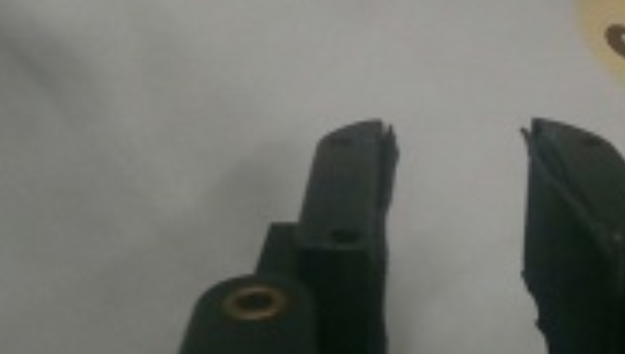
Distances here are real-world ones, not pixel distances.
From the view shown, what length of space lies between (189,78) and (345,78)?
3.7cm

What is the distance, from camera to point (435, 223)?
14.0 centimetres

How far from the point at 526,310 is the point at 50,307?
0.078 metres

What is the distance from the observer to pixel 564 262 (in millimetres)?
83

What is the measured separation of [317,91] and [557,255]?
7.7 cm

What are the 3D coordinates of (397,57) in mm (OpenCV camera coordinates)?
(19, -26, 162)

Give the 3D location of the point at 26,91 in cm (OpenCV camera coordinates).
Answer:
(-4.8, -1.4, 13.1)

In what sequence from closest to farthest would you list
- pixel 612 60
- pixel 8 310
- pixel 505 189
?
1. pixel 8 310
2. pixel 505 189
3. pixel 612 60

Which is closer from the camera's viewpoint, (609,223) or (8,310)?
(609,223)

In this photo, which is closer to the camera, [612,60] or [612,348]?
[612,348]

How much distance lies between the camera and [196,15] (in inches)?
5.83

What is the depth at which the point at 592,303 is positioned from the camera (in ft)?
0.249

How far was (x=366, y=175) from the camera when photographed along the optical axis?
85 mm

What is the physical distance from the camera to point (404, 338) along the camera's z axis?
127 millimetres

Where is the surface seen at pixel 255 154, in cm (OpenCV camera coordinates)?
(-0.9, -0.4, 12.6)

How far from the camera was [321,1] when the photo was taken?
0.162 meters

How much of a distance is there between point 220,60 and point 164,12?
0.014 meters

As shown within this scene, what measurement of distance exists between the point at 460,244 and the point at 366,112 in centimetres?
3.4

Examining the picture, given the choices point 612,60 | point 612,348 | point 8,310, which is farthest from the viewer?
point 612,60

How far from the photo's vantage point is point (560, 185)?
0.085m

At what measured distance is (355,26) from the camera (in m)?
0.163

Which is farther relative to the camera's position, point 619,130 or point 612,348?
point 619,130

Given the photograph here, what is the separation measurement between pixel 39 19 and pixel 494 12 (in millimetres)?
100
